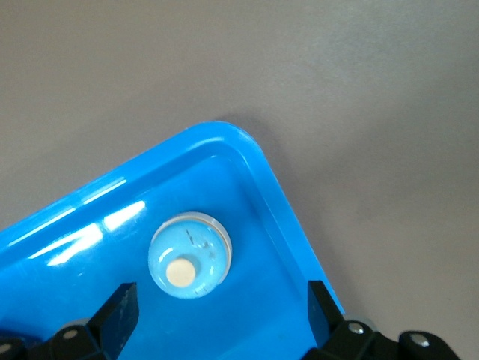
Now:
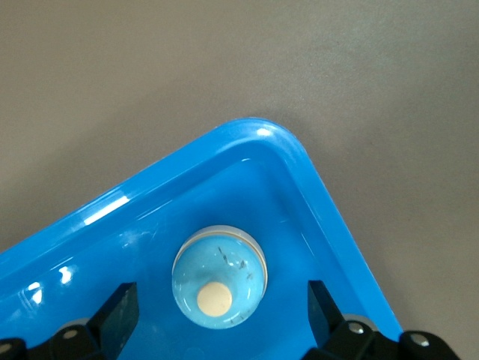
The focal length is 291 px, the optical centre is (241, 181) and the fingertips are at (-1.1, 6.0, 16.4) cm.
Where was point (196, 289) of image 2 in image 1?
[166, 264]
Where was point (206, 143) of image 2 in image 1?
[180, 141]
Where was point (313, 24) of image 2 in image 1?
[277, 38]
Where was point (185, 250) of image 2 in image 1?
[160, 232]
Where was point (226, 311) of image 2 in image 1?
[190, 283]
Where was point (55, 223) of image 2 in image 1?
[49, 206]
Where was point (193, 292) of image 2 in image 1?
[164, 267]
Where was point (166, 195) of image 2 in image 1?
[146, 184]
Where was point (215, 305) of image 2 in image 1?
[181, 278]
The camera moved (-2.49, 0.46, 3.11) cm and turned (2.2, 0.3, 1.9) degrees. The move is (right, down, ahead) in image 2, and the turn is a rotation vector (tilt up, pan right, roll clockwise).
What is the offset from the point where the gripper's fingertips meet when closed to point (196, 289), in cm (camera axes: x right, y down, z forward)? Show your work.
In image 1: (166, 264)
Lens distortion: small
Corrected for the turn = (166, 264) rotated by (-2.2, -0.3, -1.9) degrees = (166, 279)
Shift in x = 166 - 196 = -30 px
Pixels from centre = 166 - 241 = -75 px
Depth = (focal length * move right - pixels from centre * move ahead) / shift = (291 * (-2.49) - (-75) * 3.11) / (-30) = (-724.59 - (-233.25)) / (-30) = -491.34 / (-30) = 16.4 cm
Right of the camera = (x - centre x) * depth / focal length = (196 - 241) * 16.4 / 291 = -2.5 cm
Down from the camera = (y - centre y) * depth / focal length = (289 - 181) * 16.4 / 291 = 6.1 cm
From the fingertips = (right, down, depth) - fingertips = (-2.5, 6.1, 16.4) - (-1.1, 6.0, 16.4) = (-1.4, 0.1, 0.0) cm
Between the fingers? yes
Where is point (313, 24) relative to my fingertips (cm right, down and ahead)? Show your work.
In image 1: (277, 38)
Lens distortion: small
Corrected for the turn = (277, 38) rotated by (-2.2, -0.3, -1.9) degrees = (270, 51)
Shift in x = 270 - 313 = -43 px
Pixels from centre = 270 - 241 = 29 px
Depth = (focal length * move right - pixels from centre * move ahead) / shift = (291 * (-2.49) - 29 * 3.11) / (-43) = (-724.59 - 90.19) / (-43) = -814.78 / (-43) = 18.9 cm
Right of the camera = (x - centre x) * depth / focal length = (313 - 241) * 18.9 / 291 = 4.7 cm
Down from the camera = (y - centre y) * depth / focal length = (24 - 181) * 18.9 / 291 = -10.2 cm
From the fingertips = (right, down, depth) - fingertips = (4.7, -10.2, 18.9) - (-1.1, 6.0, 16.4) = (5.8, -16.2, 2.5) cm
Between the fingers? no
